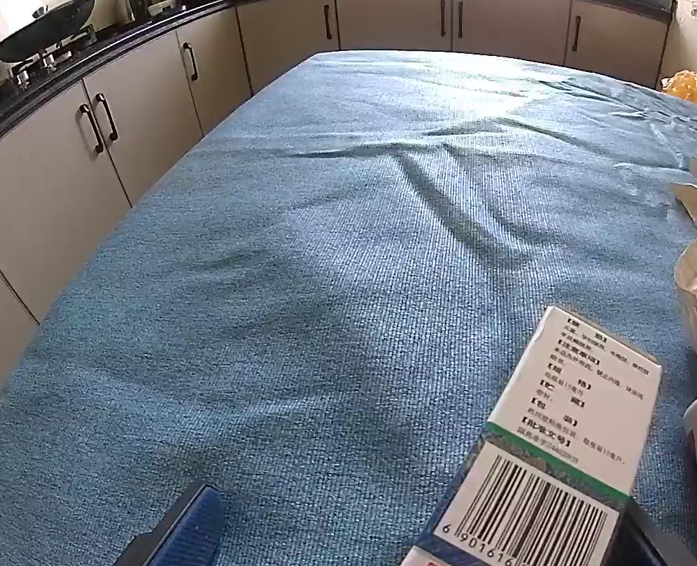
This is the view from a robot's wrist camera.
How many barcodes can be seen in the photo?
There is one barcode.
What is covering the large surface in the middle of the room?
A wrinkled blue cloth is spread over it.
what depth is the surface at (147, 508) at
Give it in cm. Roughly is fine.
11 centimeters
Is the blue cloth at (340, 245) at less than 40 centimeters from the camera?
Yes
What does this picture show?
A gripper holds a white box with Chinese text and a barcode above a blue cloth, with pale kitchen cabinets and a dark countertop in the background.
